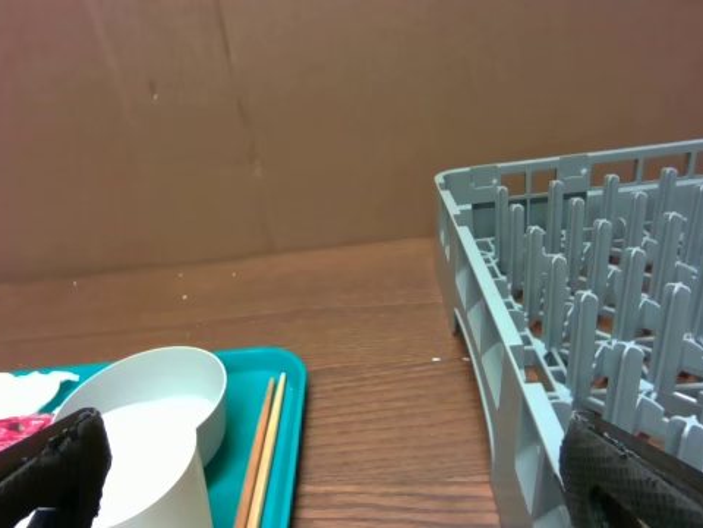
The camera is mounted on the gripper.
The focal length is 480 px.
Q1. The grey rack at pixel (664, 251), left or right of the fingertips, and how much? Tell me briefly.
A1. It comes to 10.3 inches right.

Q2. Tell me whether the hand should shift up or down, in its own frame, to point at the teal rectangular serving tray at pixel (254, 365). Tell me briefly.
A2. You'd move down.

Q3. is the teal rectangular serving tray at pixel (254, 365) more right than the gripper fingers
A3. no

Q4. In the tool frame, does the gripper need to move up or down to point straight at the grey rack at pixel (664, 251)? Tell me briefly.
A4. It's down.

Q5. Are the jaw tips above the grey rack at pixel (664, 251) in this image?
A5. No.

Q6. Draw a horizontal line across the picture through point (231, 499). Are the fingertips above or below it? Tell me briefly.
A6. In the picture, the fingertips are above point (231, 499).

